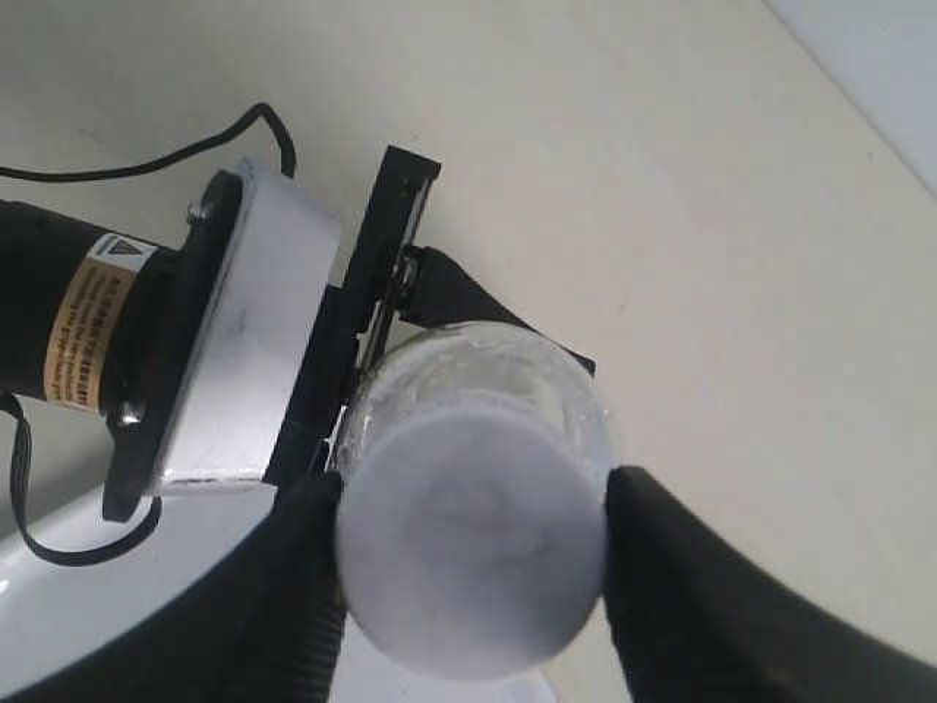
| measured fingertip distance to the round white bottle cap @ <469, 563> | 16 mm. |
